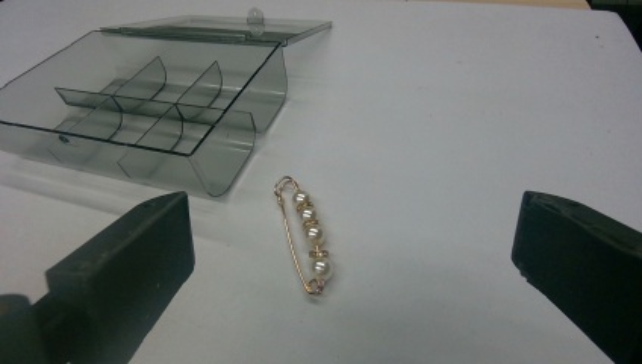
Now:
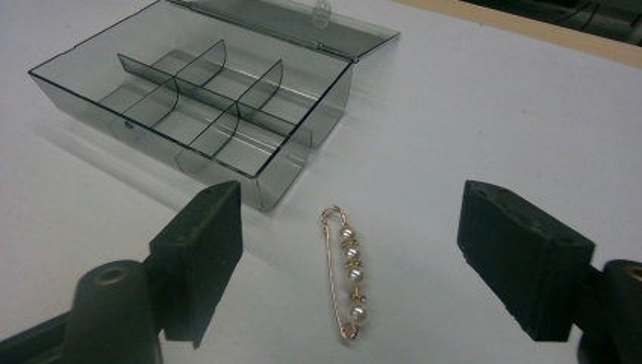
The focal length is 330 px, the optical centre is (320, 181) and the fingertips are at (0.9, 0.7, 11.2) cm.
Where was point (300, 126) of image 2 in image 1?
[232, 107]
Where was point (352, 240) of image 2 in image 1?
[306, 202]
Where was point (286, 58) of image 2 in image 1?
[223, 62]
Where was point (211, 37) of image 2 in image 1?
[148, 58]
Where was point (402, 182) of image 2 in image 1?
[350, 145]
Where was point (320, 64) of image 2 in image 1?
[252, 57]
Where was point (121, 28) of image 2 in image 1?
[55, 62]
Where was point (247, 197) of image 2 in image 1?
[191, 183]
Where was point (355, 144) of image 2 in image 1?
[301, 123]
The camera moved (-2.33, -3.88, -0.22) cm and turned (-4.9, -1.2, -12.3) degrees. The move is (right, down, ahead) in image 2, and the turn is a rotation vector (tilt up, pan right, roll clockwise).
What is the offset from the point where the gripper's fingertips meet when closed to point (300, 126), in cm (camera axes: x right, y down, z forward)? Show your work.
Same point in image 1: (232, 107)
Lens distortion: small
Without the rotation = (232, 107) rotated by (4.9, 1.2, 12.3) degrees = (258, 60)
Shift in y = 60 - 126 = -66 px
Pixels from centre = 60 - 181 = -121 px
Depth = (focal length * move down - pixels from centre * move ahead) / shift = (330 * (-3.88) - (-121) * (-0.22)) / (-66) = (-1280.4 - 26.62) / (-66) = -1307.02 / (-66) = 19.8 cm
Right of the camera = (x - centre x) * depth / focal length = (300 - 320) * 19.8 / 330 = -1.2 cm
Down from the camera = (y - centre y) * depth / focal length = (126 - 181) * 19.8 / 330 = -3.3 cm
From the fingertips = (right, down, depth) - fingertips = (-1.2, -3.3, 19.8) - (0.9, 0.7, 11.2) = (-2.1, -4.0, 8.6) cm
Would the fingertips close on that exact spot? no
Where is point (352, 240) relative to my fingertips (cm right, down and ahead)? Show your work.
Same point in image 1: (306, 202)
Lens distortion: small
Without the rotation = (306, 202) rotated by (4.9, 1.2, 12.3) degrees = (312, 171)
Shift in y = 171 - 240 = -69 px
Pixels from centre = 171 - 181 = -10 px
Depth = (focal length * move down - pixels from centre * move ahead) / shift = (330 * (-3.88) - (-10) * (-0.22)) / (-69) = (-1280.4 - 2.2) / (-69) = -1282.6 / (-69) = 18.6 cm
Right of the camera = (x - centre x) * depth / focal length = (352 - 320) * 18.6 / 330 = 1.8 cm
Down from the camera = (y - centre y) * depth / focal length = (240 - 181) * 18.6 / 330 = 3.3 cm
From the fingertips = (right, down, depth) - fingertips = (1.8, 3.3, 18.6) - (0.9, 0.7, 11.2) = (0.9, 2.6, 7.4) cm
Would the fingertips close on that exact spot? no
